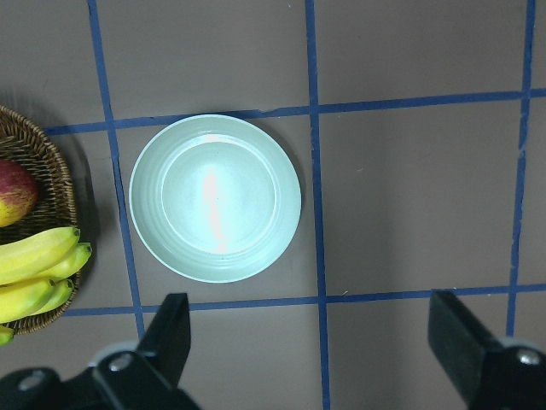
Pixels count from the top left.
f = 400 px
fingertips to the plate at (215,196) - 33.0 centimetres
